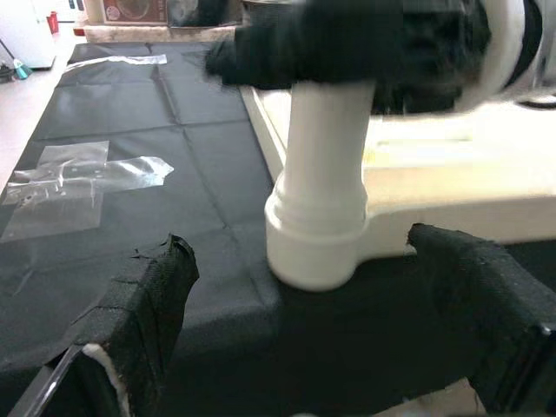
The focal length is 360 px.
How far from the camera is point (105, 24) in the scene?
0.897 m

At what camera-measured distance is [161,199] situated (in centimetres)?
26.7

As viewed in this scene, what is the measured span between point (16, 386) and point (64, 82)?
0.475m

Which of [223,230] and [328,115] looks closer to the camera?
[328,115]

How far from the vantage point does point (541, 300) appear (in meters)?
0.062

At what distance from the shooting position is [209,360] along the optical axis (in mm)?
181

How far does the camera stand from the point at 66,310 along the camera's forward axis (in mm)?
183

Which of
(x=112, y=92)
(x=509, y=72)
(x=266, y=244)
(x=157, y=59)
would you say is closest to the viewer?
(x=509, y=72)

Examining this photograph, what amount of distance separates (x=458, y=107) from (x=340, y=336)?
135 mm

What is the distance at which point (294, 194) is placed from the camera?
18.4cm

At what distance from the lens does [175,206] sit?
26.0cm

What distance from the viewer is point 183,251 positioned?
0.311ft

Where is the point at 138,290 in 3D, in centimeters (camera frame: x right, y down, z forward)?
(-2.8, 1.7, 7.1)

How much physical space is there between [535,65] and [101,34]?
39.15 inches

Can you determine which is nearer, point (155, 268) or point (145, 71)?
point (155, 268)

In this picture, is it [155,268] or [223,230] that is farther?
[223,230]

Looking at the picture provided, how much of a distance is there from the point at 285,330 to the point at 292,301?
16 mm

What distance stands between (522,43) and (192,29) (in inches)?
37.43

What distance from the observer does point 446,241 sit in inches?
3.48

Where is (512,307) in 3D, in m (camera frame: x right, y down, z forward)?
(0.042, 0.018, 0.063)

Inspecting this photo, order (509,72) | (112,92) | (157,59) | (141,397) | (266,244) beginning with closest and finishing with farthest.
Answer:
(141,397)
(509,72)
(266,244)
(112,92)
(157,59)

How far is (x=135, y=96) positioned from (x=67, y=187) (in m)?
0.224

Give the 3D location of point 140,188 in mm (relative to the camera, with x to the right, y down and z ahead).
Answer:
(-110, -15, 279)
